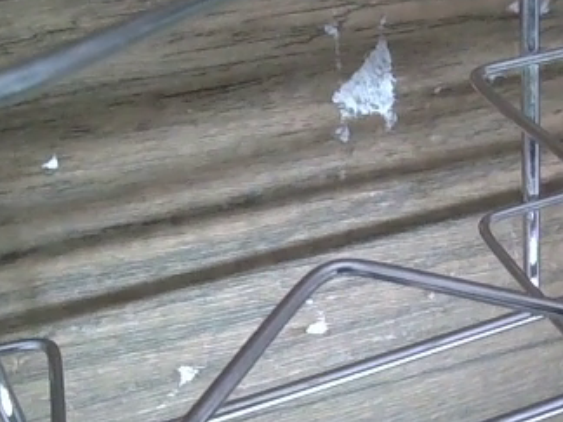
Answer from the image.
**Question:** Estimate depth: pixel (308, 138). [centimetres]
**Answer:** 15.0

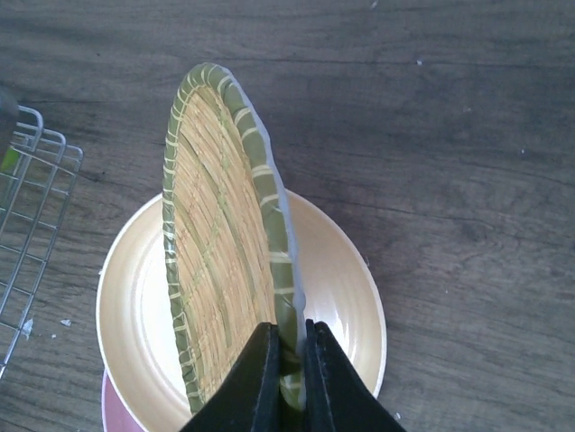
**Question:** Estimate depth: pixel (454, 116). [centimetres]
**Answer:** 27.1

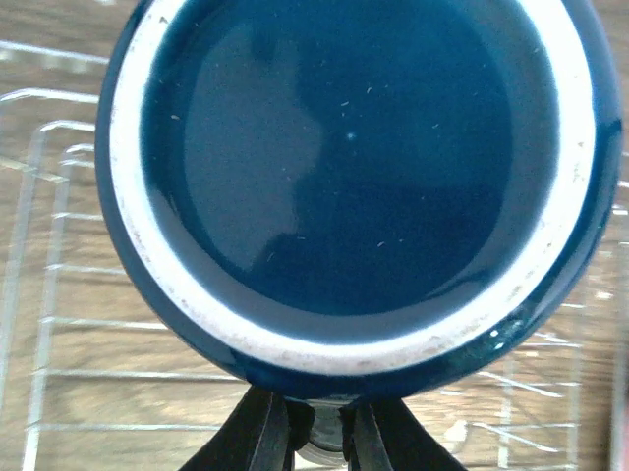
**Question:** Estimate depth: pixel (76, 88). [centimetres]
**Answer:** 24.7

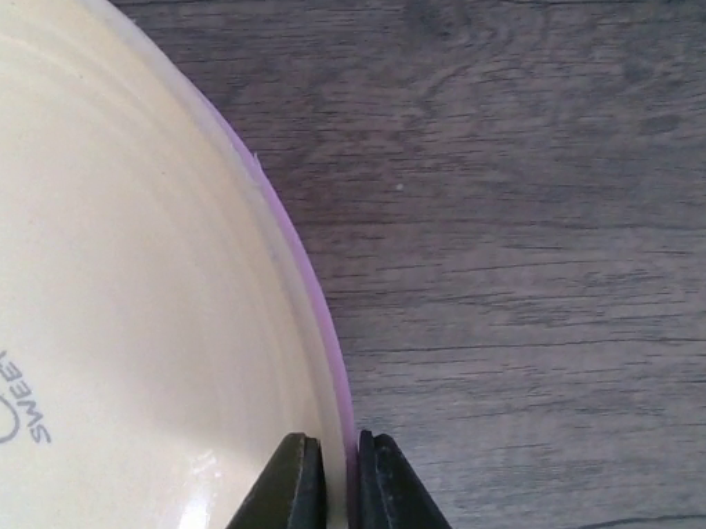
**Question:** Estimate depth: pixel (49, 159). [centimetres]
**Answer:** 10.3

